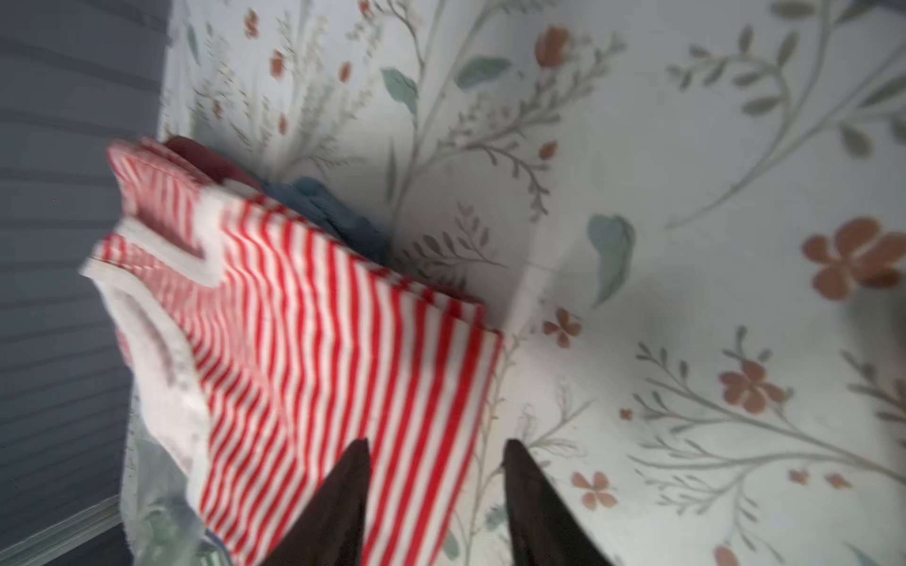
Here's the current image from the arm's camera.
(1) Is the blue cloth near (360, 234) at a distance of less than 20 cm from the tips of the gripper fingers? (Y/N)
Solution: Y
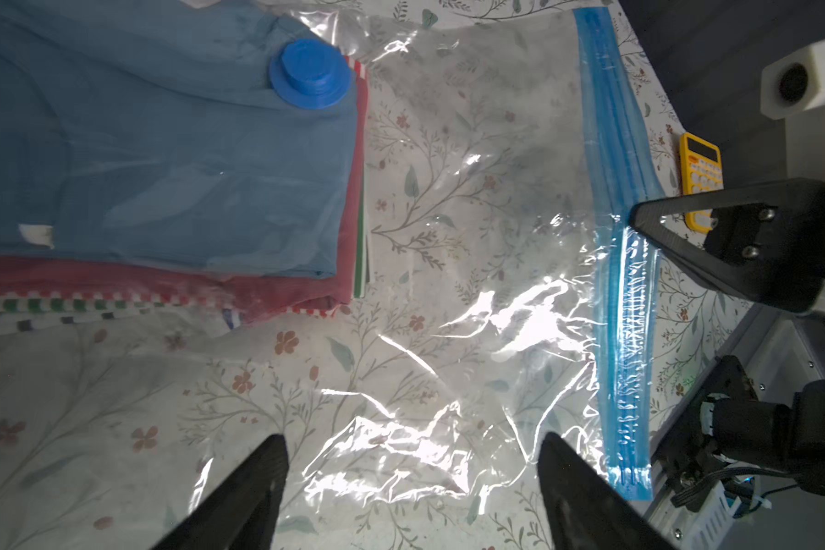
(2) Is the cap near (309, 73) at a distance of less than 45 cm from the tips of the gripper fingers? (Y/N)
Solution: Y
